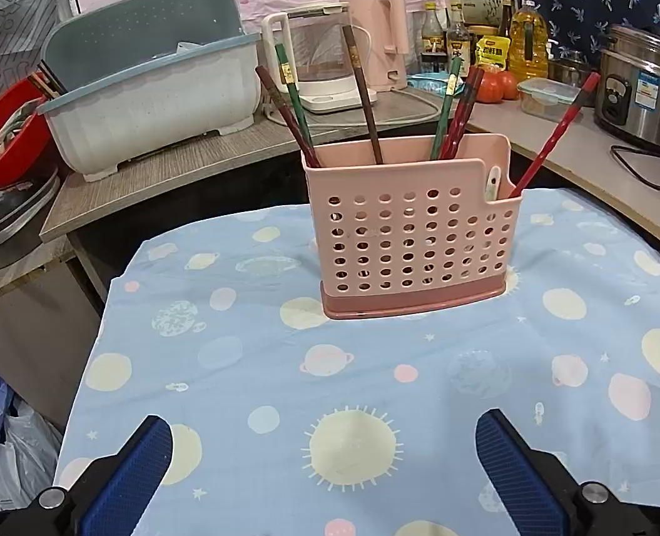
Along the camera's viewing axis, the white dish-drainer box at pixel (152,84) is 52.5 centimetres out.
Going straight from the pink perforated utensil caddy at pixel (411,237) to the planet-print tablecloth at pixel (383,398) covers 12.9 centimetres.
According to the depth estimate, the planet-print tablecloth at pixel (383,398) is 27.9 centimetres from the camera.
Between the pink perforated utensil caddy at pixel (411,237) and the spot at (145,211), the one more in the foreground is the pink perforated utensil caddy at pixel (411,237).
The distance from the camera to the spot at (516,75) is 83.7 centimetres.
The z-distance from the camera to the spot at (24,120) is 54.5 centimetres.
